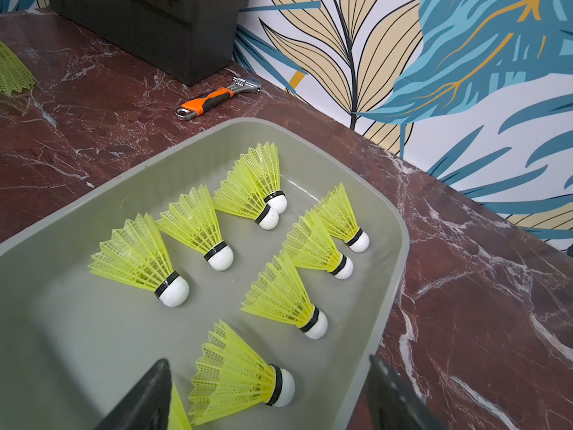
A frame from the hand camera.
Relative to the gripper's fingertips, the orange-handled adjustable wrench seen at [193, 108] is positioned 12 cm to the left, 4 cm up and 39 cm forward.
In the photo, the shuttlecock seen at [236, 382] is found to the left of the gripper.
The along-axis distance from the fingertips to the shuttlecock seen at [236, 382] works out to 6 cm.
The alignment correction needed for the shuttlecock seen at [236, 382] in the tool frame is 2 cm to the left and 9 cm down.
